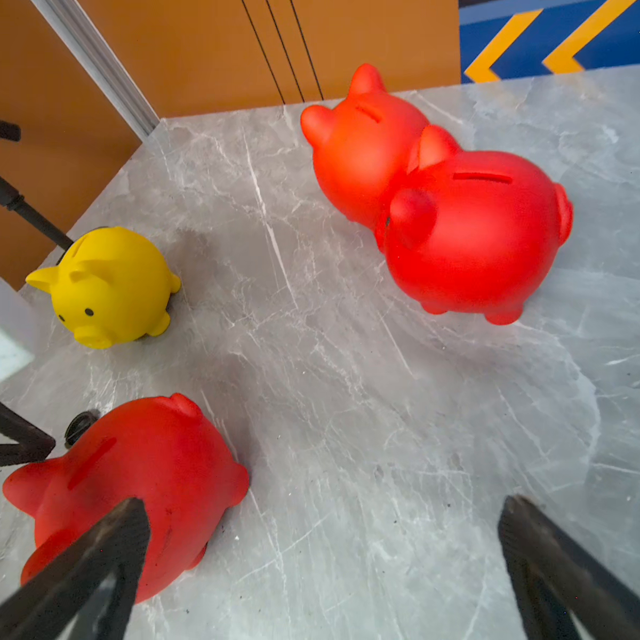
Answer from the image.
Find the left/right offset of the yellow piggy bank relative to the tips of the gripper. Roughly is fine. Write numbers in words. One hundred ninety-six millimetres left
